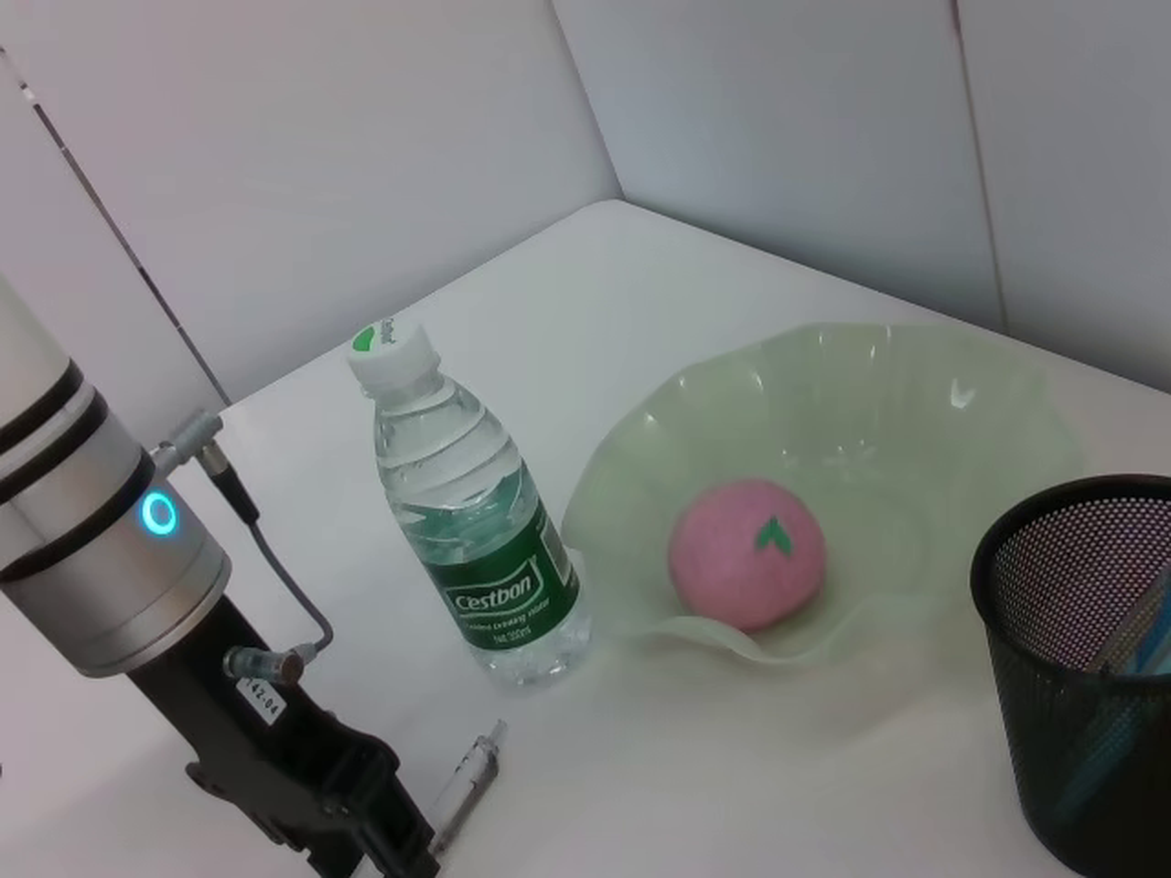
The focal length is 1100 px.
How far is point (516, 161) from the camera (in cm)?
91.5
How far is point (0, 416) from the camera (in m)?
0.319
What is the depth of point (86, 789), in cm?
55.2
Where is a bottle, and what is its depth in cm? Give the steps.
Pixel: (467, 529)
Endpoints: (403, 534), (526, 467)
Apparent span = √((526 − 403)² + (534 − 467)²) = 140 px
Real span ≈ 5.8 cm
Distance = focal length × real span / apparent span = 1100 × 5.8 / 140 = 45.6 cm
